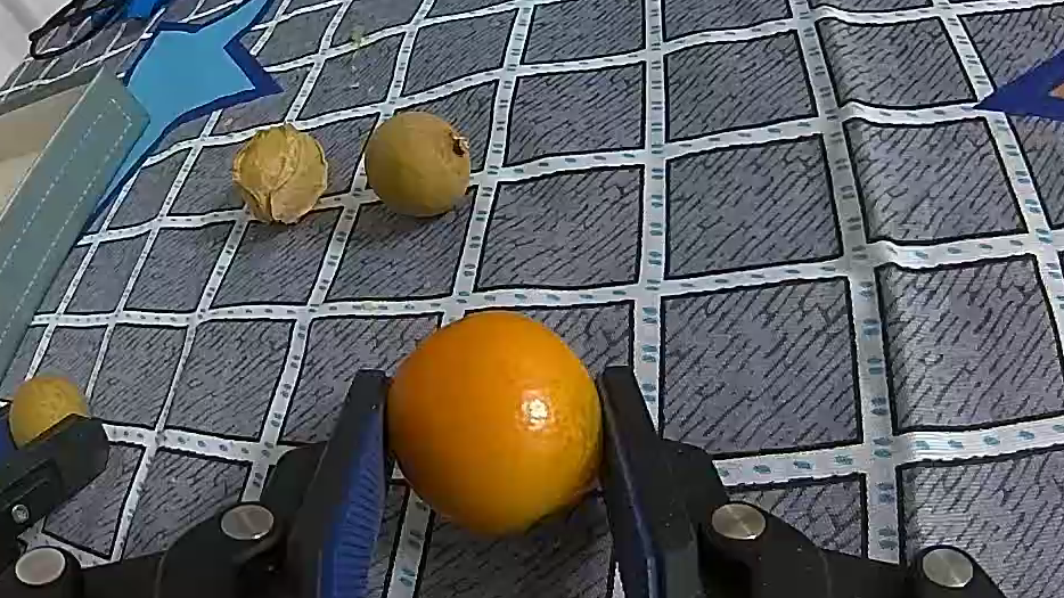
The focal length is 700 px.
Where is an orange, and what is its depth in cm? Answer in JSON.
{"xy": [490, 408], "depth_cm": 10.0}
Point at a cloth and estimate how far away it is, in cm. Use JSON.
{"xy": [1060, 342], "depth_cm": 9.7}
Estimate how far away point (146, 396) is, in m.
0.18
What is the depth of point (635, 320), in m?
0.14
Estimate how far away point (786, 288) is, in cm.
12.8
